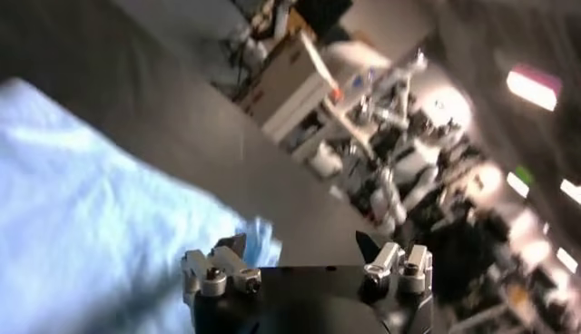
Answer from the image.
> How far is the spot at <152, 20> from the spot at <359, 253> in millimeters?
Around 2403 mm, point to point.
> Is the shirt located at <82, 227> more remote from the camera than the spot at <184, 16>? (Y/N)
N
> Where along the depth axis is the spot at <19, 221>, counting from the camera in millimeters?
192 mm.
> Between the shirt located at <82, 227> and the spot at <184, 16>, how far is it in millimeters?
That's roughly 3078 mm.
> If I'm looking through this camera, how far away is the spot at <152, 20> in millimeters?
Roughly 2256 mm.
> Depth reading at the spot at <106, 268> in millimeters?
217 mm.
